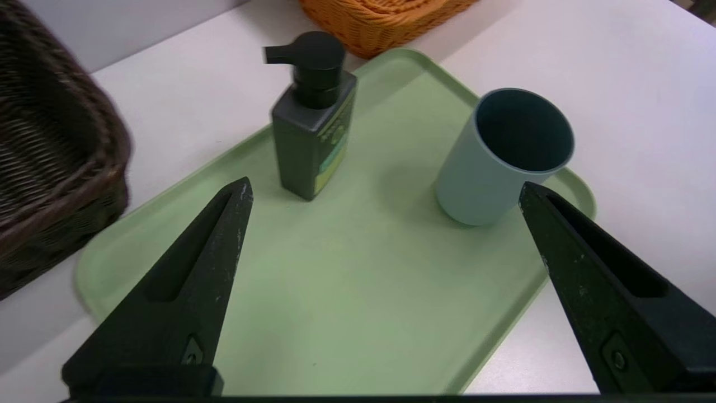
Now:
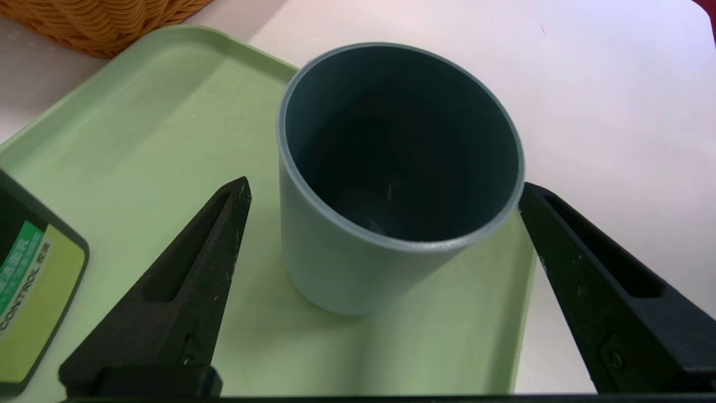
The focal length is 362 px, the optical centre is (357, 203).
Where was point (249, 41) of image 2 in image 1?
[441, 62]
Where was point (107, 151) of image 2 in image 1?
[355, 108]
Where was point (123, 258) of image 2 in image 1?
[356, 161]
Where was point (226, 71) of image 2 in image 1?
[422, 79]
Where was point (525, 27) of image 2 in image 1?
[644, 93]
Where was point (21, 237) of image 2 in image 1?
[344, 133]
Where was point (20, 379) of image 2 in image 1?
[316, 193]
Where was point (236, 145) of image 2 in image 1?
[420, 123]
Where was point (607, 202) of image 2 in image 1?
[656, 228]
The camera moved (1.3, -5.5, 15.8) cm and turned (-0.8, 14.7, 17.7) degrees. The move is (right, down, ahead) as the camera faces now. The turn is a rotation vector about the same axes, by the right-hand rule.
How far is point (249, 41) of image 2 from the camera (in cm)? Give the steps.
Match in image 1: (441, 62)
Lens distortion: small
With the camera's turn undone = (441, 62) rotated by (0.8, -14.7, -17.7) degrees = (301, 53)
Shift in x = 301 - 249 = 52 px
Pixels from centre = 301 - 357 = -56 px
Depth = (focal length * move right - pixels from centre * move ahead) / shift = (362 * 1.3 - (-56) * 15.8) / 52 = (470.6 - (-884.8)) / 52 = 1355.4 / 52 = 26.1 cm
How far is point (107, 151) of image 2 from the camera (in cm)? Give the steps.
Match in image 1: (355, 108)
Lens distortion: small
With the camera's turn undone = (355, 108) rotated by (0.8, -14.7, -17.7) degrees = (230, 118)
Shift in x = 230 - 107 = 123 px
Pixels from centre = 230 - 357 = -127 px
Depth = (focal length * move right - pixels from centre * move ahead) / shift = (362 * 1.3 - (-127) * 15.8) / 123 = (470.6 - (-2006.6)) / 123 = 2477.2 / 123 = 20.1 cm
